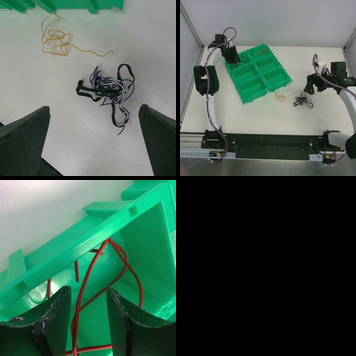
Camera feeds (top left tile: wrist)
Question: I'd like the distance from the camera to point x=173, y=29. A rough figure will do.
Answer: The distance between the lens and point x=173, y=29 is 11 in.

Question: I'd like the distance from the camera to point x=63, y=123. A rough figure will do.
Answer: The distance between the lens and point x=63, y=123 is 14 in.

Question: I'd like the distance from the camera to point x=73, y=41. A rough figure will do.
Answer: The distance between the lens and point x=73, y=41 is 13 in.

